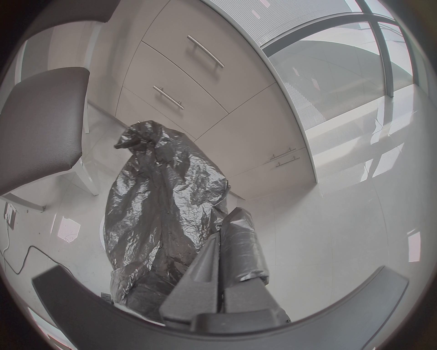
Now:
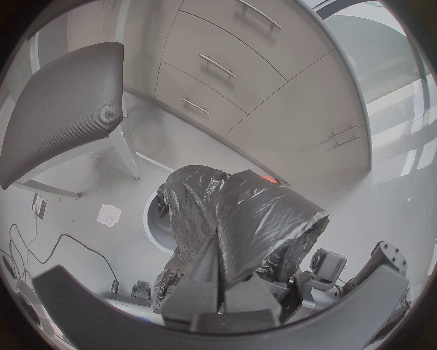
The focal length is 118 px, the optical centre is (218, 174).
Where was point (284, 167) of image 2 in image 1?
[234, 184]
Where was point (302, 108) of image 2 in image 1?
[243, 136]
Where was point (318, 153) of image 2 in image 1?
[263, 172]
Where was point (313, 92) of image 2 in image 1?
[252, 122]
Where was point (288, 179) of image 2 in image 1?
[240, 194]
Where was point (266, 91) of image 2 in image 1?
[210, 121]
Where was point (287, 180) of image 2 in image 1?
[240, 195]
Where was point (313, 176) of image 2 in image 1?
[262, 191]
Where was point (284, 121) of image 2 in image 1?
[228, 146]
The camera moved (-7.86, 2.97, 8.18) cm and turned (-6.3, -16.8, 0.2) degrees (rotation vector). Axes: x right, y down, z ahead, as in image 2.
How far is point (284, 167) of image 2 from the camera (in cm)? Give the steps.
Same point in image 1: (234, 184)
Lens distortion: too large to triangulate
Depth ≈ 77.6 cm
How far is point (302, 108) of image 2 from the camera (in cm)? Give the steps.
Same point in image 1: (243, 136)
Lens distortion: too large to triangulate
Depth ≈ 38.0 cm
